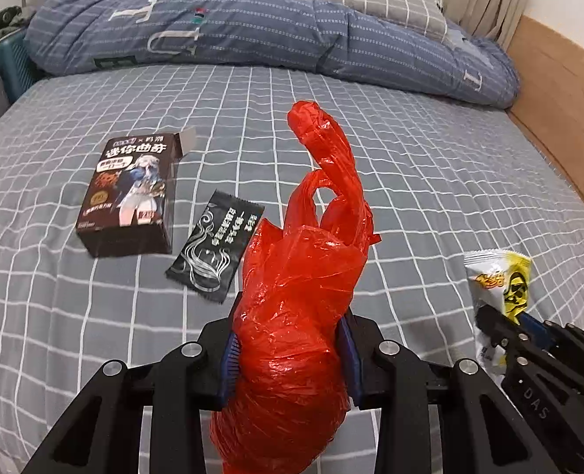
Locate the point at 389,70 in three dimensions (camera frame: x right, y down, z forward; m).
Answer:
(0.284, -0.480, 0.635)

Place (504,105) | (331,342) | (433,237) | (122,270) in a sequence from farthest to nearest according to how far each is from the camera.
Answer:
1. (504,105)
2. (433,237)
3. (122,270)
4. (331,342)

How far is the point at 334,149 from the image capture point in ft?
0.328

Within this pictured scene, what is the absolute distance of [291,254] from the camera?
0.289ft

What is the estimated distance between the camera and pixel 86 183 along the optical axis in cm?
27.6

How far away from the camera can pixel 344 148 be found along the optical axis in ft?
0.341

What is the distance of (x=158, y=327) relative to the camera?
0.655 feet

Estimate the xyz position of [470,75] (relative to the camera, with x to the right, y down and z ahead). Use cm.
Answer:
(63.3, -57.0, 66.9)

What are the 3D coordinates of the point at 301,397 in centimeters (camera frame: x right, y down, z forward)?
(0.3, 5.2, 7.7)

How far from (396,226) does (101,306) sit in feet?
1.092

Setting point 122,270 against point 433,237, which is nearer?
point 122,270

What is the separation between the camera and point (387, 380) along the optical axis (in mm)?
64

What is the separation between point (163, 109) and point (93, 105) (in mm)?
209

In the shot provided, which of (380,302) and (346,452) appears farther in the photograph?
(380,302)

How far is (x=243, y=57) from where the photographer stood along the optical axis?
23.26 inches

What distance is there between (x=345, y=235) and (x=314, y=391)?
0.056m

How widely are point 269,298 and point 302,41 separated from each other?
0.703 m

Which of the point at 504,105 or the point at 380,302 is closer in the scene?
the point at 380,302

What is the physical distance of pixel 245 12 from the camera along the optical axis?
0.492 m

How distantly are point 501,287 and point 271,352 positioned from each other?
15.7cm

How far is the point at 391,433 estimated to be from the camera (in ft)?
0.145

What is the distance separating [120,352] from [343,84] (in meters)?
0.756

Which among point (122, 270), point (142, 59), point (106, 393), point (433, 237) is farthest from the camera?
point (142, 59)
